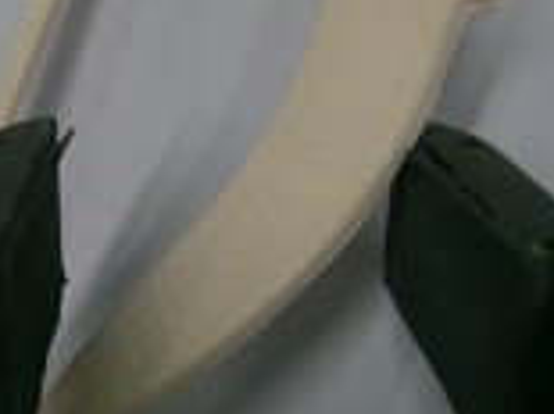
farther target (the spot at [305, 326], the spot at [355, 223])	the spot at [305, 326]
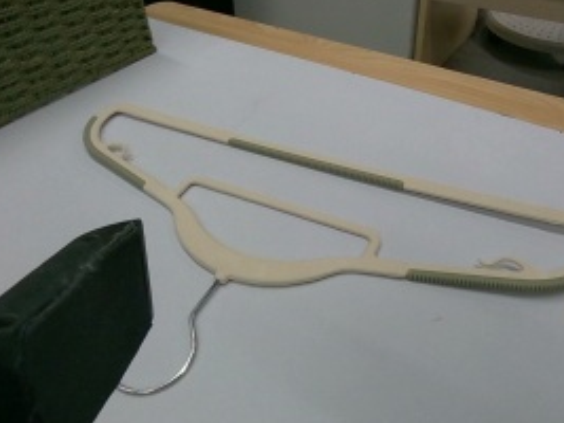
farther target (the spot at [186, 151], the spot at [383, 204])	the spot at [186, 151]
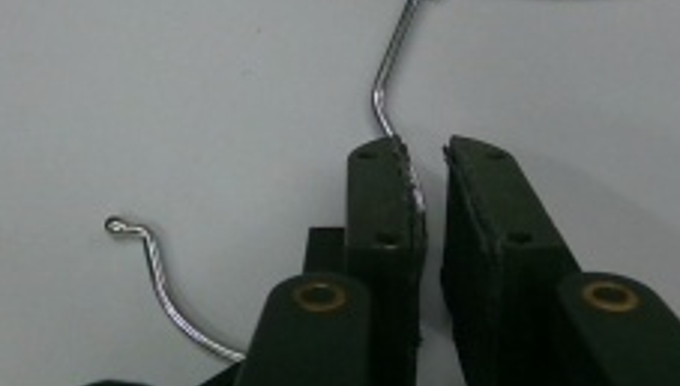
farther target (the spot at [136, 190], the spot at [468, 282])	the spot at [136, 190]
